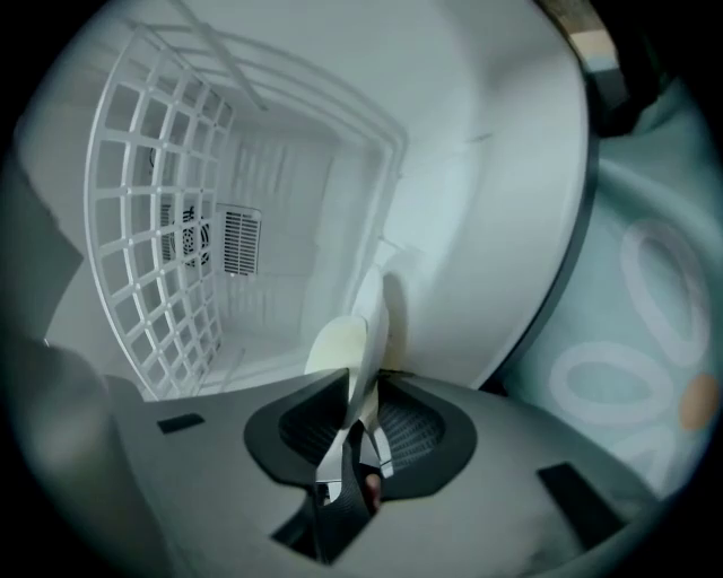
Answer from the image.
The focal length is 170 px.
Point (270, 309) has a depth from the camera of 25 cm.
Looking through the camera, point (389, 230) is about 16 cm away.
For point (287, 343) versus point (264, 245), closer to the camera is point (264, 245).
The estimated depth of point (485, 256) from the camera is 6 cm.
The real-world distance between point (270, 309) and point (465, 224) is approximately 27 cm.
Between point (369, 257) and point (465, 224), the one that comes first in depth is point (465, 224).
The segment joining point (287, 343) and point (485, 256) has a length of 31 cm.
